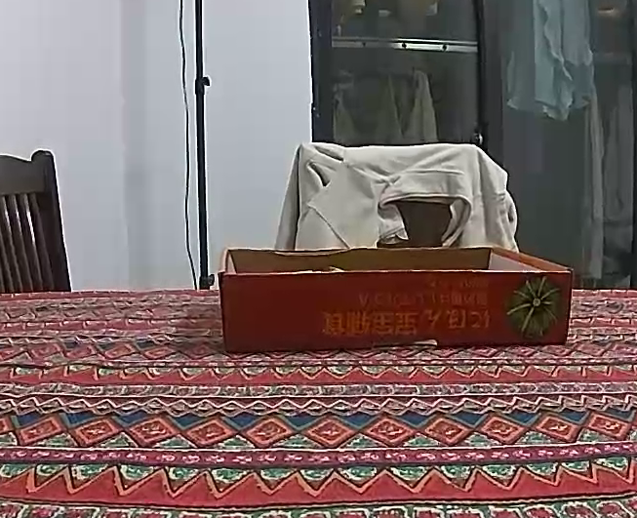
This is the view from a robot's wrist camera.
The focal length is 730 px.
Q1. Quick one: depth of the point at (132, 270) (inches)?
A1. 88.4 inches

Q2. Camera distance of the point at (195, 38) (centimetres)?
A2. 199.6 centimetres

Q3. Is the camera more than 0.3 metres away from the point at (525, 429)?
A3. yes

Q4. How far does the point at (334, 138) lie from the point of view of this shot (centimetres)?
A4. 243.8 centimetres

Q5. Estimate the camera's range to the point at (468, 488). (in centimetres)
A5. 34.5 centimetres

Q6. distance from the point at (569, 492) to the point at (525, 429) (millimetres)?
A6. 94 millimetres

